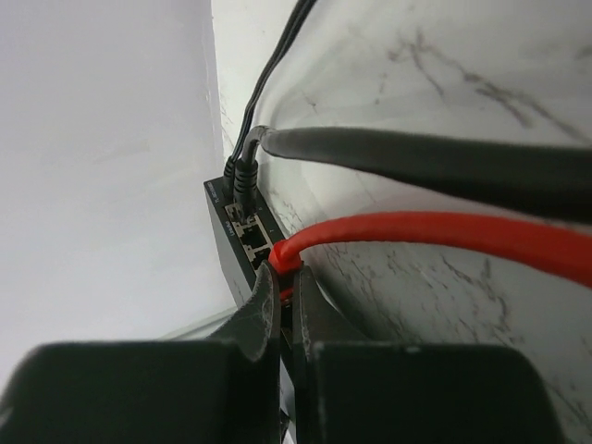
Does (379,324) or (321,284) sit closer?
(379,324)

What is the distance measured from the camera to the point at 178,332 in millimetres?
639

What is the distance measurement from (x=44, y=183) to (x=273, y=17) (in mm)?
198

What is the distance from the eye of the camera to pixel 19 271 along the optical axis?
289mm

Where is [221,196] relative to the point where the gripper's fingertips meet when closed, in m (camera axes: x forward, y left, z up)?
(0.035, 0.035, 0.034)

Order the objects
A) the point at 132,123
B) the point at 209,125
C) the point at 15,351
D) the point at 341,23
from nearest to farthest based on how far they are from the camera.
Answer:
the point at 341,23 → the point at 132,123 → the point at 209,125 → the point at 15,351

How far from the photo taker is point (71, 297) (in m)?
0.37

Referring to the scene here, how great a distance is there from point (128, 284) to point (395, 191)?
0.39 metres

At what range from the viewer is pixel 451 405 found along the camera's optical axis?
31 millimetres

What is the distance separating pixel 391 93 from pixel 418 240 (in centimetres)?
2.9

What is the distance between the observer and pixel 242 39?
13.8cm

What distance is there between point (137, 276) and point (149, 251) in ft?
0.17

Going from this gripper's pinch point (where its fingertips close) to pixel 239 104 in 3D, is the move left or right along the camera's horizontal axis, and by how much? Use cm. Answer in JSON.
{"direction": "left", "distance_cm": 2.4}

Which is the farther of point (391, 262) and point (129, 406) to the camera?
point (391, 262)

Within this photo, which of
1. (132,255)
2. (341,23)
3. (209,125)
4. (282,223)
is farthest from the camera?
(132,255)

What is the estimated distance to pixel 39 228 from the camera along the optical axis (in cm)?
25.9

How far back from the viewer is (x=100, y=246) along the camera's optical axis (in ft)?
1.03

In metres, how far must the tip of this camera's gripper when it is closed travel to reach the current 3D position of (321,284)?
0.01

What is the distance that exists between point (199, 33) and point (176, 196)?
0.15 m

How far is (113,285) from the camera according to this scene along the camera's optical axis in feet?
1.26

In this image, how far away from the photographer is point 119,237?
316 millimetres

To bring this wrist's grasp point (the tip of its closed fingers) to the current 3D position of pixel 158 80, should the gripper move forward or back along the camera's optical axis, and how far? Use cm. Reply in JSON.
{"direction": "forward", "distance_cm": 5.3}

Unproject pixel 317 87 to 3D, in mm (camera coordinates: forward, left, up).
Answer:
(96, -6, 36)

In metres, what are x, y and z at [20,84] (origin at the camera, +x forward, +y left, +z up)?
(0.169, 0.129, 0.065)

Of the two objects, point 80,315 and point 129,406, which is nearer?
point 129,406

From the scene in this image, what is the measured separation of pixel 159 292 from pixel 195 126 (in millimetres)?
285

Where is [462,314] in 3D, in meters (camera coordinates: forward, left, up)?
(0.072, -0.034, -0.018)
